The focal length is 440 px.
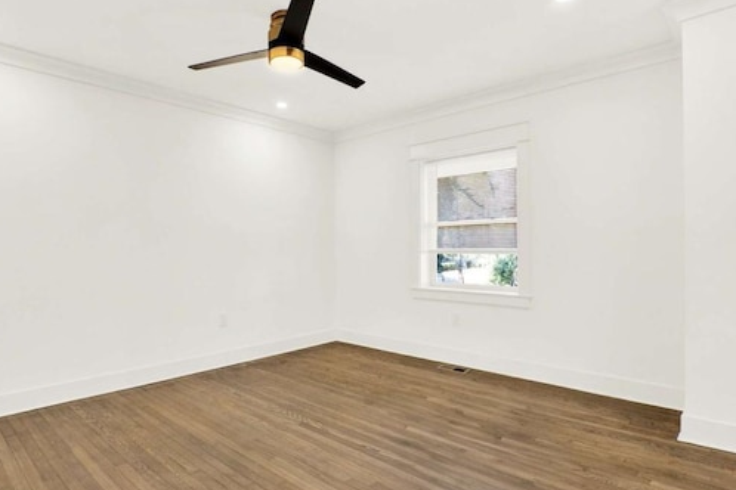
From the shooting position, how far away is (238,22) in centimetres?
287

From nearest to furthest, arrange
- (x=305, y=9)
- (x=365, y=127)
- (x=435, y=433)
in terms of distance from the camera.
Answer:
(x=305, y=9) < (x=435, y=433) < (x=365, y=127)

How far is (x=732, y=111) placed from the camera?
8.56 feet

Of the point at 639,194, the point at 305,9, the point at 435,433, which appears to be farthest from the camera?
the point at 639,194

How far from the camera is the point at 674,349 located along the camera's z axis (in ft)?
10.6

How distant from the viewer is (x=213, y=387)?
3743 millimetres

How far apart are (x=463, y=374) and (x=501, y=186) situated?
1.85 metres

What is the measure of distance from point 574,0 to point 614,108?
1.16 metres

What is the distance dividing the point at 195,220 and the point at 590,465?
3734mm

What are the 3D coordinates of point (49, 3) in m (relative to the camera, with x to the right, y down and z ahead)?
(-1.93, -1.46, 2.62)

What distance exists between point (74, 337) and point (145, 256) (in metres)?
0.85

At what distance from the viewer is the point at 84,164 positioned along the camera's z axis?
3.55 m

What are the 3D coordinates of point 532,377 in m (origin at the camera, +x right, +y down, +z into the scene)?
(1.47, 1.18, 3.93)

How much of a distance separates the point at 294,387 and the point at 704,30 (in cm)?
381

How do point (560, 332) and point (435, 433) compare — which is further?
point (560, 332)

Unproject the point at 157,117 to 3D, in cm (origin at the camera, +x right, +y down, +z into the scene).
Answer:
(-194, -118, 400)

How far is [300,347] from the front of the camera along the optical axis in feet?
16.9

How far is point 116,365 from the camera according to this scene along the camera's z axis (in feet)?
12.1

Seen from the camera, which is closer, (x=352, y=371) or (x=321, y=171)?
(x=352, y=371)

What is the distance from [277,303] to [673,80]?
13.5ft

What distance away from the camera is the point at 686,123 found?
2.76 m

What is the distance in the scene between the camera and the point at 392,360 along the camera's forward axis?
182 inches

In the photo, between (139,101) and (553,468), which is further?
(139,101)
